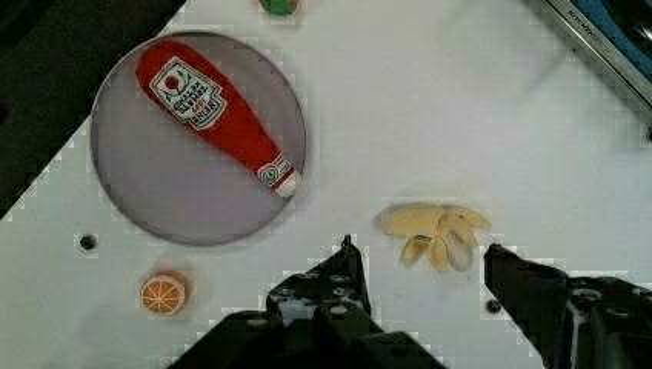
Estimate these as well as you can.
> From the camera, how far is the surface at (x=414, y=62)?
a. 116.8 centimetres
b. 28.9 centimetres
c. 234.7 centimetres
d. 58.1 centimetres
d
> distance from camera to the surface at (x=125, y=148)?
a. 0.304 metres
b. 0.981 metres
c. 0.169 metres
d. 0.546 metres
d
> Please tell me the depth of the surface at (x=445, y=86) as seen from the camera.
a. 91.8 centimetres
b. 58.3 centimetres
b
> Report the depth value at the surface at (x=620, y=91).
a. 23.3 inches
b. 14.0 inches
a
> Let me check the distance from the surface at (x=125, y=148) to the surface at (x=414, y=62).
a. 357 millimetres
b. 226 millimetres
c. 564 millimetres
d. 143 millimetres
a
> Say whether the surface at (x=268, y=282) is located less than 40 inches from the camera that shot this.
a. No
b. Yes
b
